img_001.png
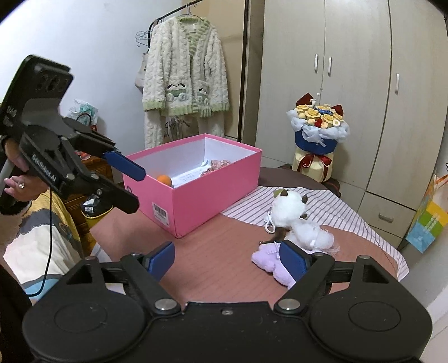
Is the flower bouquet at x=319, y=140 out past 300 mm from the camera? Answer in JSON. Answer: {"answer": true}
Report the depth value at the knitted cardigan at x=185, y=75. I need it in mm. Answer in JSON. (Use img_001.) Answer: {"answer_mm": 1026}
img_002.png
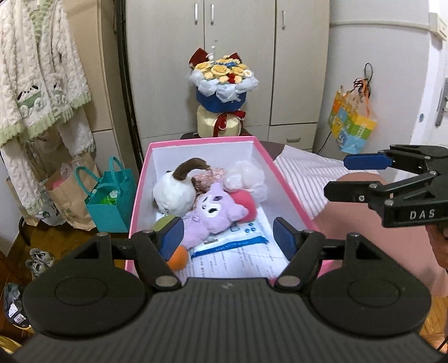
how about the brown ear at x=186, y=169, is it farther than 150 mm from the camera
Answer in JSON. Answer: {"answer": true}
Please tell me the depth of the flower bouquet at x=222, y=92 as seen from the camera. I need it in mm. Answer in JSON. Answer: {"answer_mm": 692}
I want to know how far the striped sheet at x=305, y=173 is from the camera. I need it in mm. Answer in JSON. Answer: {"answer_mm": 481}
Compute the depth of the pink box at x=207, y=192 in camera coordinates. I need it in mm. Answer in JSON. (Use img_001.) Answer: {"answer_mm": 397}
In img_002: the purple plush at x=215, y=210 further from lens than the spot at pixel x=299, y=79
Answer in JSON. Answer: {"answer": false}
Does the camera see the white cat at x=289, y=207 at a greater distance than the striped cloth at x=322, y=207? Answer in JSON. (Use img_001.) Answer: {"answer": false}
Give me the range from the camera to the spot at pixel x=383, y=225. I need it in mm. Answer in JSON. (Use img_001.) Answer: {"answer_mm": 932}
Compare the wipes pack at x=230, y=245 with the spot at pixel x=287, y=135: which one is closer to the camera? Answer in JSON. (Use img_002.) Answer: {"answer": "wipes pack at x=230, y=245"}
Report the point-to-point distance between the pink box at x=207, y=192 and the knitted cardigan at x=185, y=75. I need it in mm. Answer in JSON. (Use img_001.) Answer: {"answer_mm": 955}
